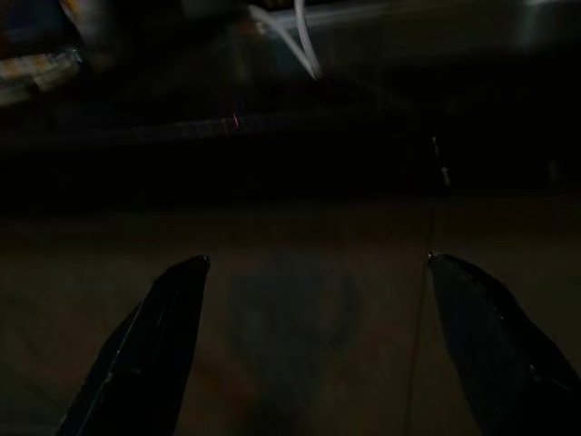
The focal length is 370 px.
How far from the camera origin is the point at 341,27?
0.556m

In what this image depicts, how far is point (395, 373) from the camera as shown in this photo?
1.126 ft

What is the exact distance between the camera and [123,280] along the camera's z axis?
0.305m

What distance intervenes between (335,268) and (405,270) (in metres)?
0.049

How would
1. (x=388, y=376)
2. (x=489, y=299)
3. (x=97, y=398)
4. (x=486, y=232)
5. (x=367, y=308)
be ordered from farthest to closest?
1. (x=388, y=376)
2. (x=367, y=308)
3. (x=486, y=232)
4. (x=489, y=299)
5. (x=97, y=398)

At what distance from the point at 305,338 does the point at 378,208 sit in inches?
6.18

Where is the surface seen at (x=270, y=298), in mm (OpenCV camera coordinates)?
(-15, 70, 295)

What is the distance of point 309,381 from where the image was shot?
0.371 meters

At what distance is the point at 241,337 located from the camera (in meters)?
0.336

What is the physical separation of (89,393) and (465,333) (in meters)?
0.083

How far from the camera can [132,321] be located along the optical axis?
0.250ft

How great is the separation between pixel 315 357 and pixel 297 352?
1.8 centimetres

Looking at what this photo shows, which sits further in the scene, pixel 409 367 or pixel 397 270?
pixel 409 367

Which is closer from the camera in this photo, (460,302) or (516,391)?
(516,391)

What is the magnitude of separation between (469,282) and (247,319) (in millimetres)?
253

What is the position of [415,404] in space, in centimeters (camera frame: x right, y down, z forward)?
(13.0, 20.0, 37.4)

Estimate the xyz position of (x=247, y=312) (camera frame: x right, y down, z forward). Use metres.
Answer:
(-0.036, 0.086, 0.310)

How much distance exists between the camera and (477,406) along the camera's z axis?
82 millimetres

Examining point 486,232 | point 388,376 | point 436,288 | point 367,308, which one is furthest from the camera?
point 388,376

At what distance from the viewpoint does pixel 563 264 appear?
0.236m

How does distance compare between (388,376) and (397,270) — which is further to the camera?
(388,376)

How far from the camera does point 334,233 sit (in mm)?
244

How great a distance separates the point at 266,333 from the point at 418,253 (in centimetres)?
15.7
